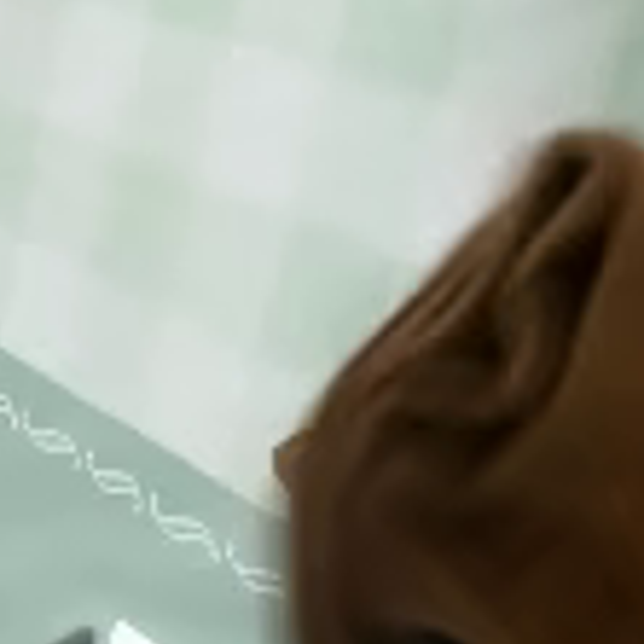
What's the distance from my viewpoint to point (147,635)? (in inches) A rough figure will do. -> 17 in or so.
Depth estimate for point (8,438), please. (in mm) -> Roughly 476 mm from the viewpoint.
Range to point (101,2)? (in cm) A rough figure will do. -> Its depth is about 44 cm.
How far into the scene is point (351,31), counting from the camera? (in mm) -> About 362 mm from the camera.
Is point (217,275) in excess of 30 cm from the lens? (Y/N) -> Y
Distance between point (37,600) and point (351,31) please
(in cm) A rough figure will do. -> That's roughly 23 cm.
